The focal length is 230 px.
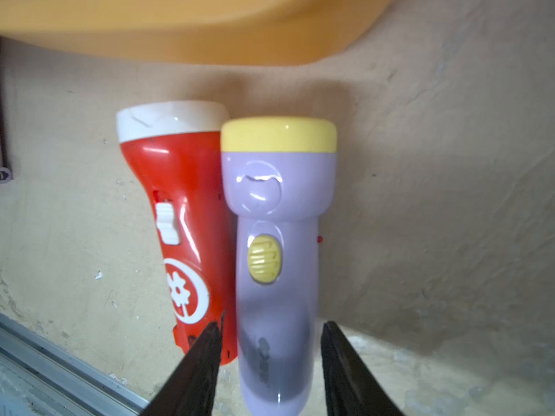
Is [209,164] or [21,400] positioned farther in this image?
[21,400]

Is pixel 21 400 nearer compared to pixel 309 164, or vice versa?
pixel 309 164

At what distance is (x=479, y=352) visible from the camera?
10.7 cm

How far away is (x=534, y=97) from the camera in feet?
0.291

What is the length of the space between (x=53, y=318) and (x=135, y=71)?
0.213 m

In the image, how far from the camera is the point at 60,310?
19.8cm

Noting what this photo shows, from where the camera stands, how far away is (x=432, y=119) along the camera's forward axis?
3.90 inches

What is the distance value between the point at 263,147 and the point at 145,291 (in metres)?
0.143

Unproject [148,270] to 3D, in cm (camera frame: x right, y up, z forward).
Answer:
(-8.9, -4.1, 16.0)

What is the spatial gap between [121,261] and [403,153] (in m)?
0.189

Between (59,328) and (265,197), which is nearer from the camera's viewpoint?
(265,197)

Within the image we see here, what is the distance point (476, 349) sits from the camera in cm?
10.8

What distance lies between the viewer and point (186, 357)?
0.242 feet

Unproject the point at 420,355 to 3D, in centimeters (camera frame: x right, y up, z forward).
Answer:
(6.9, -6.7, 11.5)

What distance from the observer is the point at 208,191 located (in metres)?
0.099

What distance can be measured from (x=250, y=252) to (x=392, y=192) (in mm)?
69

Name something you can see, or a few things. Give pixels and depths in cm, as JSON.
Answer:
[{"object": "lilac flashlight", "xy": [278, 201], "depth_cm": 8.2}]

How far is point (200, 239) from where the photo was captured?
102 mm
